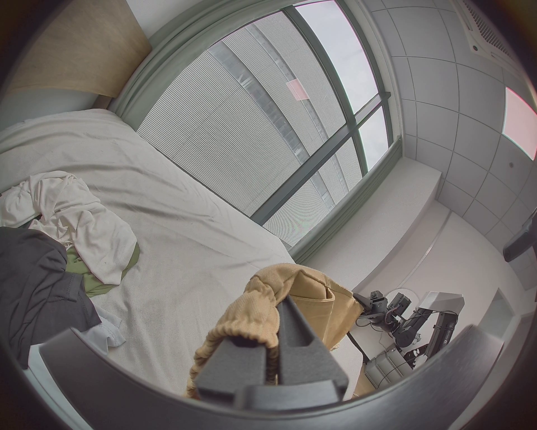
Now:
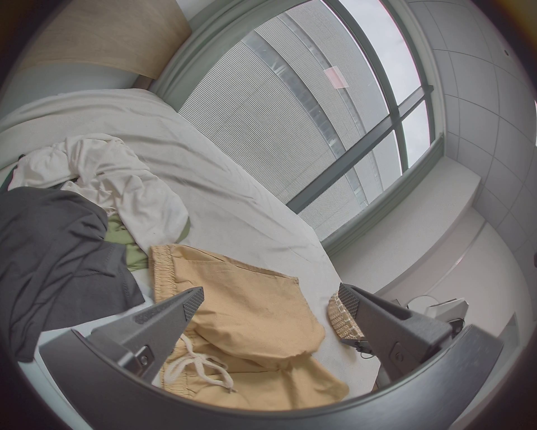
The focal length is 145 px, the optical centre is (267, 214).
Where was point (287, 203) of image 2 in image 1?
[253, 213]
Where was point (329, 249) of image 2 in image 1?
[302, 253]
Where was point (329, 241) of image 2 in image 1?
[301, 245]
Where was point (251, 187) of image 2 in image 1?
[211, 202]
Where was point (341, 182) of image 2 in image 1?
[305, 189]
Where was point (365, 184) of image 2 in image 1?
[331, 186]
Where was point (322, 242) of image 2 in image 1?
[293, 247]
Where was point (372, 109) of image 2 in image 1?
[334, 117]
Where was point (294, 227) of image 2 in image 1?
[256, 239]
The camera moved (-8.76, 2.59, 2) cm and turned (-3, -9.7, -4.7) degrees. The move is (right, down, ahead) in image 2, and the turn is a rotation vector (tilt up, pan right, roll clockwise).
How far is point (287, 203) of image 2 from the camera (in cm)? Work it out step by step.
Same point in image 1: (253, 213)
Lens distortion: small
Without the rotation = (253, 213) rotated by (3, 9.7, 4.7) degrees = (278, 205)
Shift in x = 278 - 287 = -9 px, too small to triangulate
Estimated depth ≈ 154.9 cm
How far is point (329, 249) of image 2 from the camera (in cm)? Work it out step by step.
Same point in image 1: (302, 253)
Lens distortion: small
Without the rotation = (302, 253) rotated by (3, 9.7, 4.7) degrees = (325, 251)
Shift in x = 325 - 329 = -4 px, too small to triangulate
Estimated depth ≈ 185.8 cm
